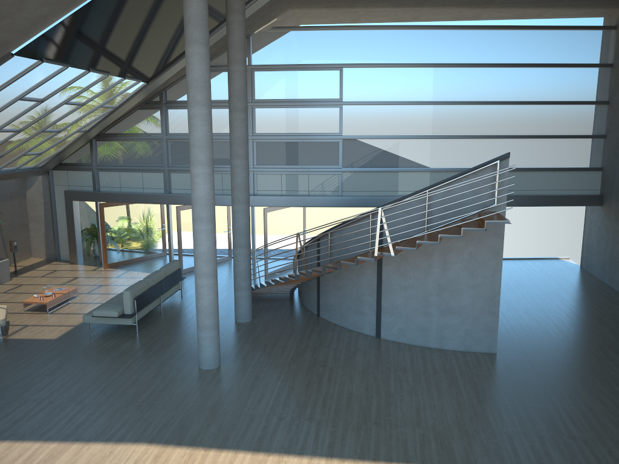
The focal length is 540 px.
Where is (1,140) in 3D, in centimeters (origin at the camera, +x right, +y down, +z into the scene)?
(-694, -206, 1208)

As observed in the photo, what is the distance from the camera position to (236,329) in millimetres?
11024

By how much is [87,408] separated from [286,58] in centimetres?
998

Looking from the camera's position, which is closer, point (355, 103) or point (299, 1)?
point (299, 1)

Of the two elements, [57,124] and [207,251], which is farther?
[57,124]

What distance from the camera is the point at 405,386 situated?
854cm

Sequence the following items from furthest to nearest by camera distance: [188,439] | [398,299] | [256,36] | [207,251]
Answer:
[256,36], [398,299], [207,251], [188,439]

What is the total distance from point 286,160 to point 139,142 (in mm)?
4358

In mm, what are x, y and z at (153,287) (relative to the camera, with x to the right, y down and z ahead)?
(-3350, 1199, 11493)

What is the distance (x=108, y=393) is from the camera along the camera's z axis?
8.32 m

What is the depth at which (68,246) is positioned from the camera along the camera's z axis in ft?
54.1

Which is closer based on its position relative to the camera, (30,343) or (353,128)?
(30,343)

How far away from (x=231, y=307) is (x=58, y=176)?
315 inches

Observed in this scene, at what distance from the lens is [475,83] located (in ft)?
46.8

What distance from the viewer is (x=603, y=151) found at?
580 inches

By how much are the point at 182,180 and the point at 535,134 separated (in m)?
9.87

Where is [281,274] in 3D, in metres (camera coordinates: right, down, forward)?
(-0.80, 1.22, 15.30)

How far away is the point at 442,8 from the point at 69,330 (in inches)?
463

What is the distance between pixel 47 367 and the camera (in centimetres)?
925

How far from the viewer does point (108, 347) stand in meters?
10.1

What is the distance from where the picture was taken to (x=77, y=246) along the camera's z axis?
16460mm

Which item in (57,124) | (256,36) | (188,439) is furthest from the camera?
(256,36)

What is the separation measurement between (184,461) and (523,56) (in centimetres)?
1289
